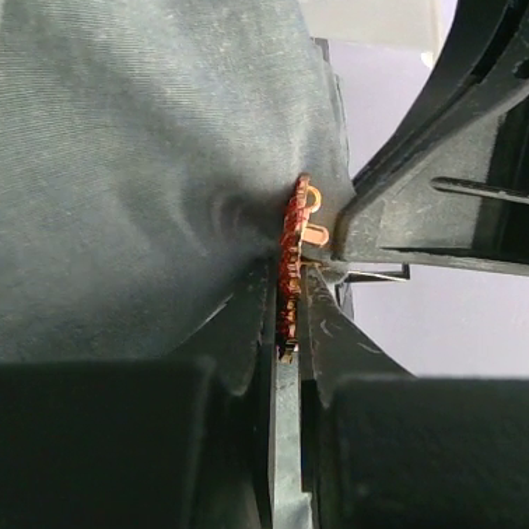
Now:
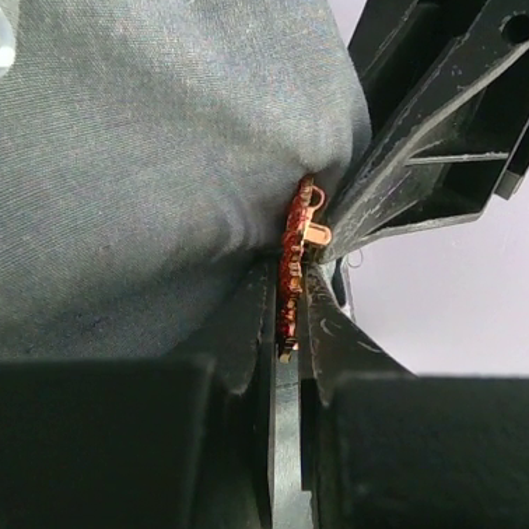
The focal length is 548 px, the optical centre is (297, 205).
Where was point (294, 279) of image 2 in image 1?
moved
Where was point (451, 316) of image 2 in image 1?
hidden
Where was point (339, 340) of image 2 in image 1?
on the gripper
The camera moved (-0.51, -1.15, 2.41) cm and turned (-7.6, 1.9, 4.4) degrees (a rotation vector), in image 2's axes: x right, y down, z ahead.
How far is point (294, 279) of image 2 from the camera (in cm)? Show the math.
Match in image 1: it moved, so can't triangulate
Depth ≈ 12.4 cm
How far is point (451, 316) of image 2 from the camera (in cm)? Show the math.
Match in image 1: hidden, so can't triangulate
Depth ≈ 75.5 cm
